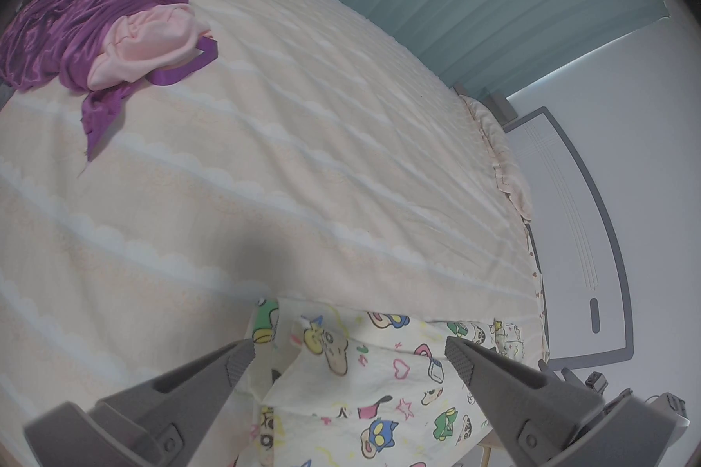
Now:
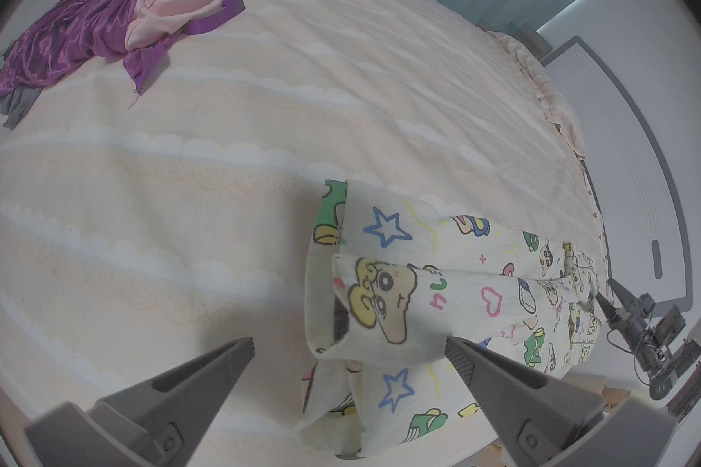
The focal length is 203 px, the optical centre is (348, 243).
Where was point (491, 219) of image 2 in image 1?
[413, 315]
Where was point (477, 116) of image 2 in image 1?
[421, 206]
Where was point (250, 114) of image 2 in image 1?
[188, 217]
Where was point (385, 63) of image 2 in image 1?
[339, 151]
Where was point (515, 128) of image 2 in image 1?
[460, 210]
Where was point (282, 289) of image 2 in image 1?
hidden
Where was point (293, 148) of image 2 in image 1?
[226, 264]
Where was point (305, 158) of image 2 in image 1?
[236, 275]
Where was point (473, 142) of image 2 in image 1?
[410, 238]
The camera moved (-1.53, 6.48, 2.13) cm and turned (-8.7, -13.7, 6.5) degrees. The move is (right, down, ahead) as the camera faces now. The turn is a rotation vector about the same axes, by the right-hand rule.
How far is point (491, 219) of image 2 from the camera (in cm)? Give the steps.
Same point in image 1: (413, 315)
Lens distortion: too large to triangulate
Depth by eye ~ 18.2 cm
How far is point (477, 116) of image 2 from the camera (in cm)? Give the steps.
Same point in image 1: (421, 206)
Lens distortion: too large to triangulate
Depth by eye ~ 22.4 cm
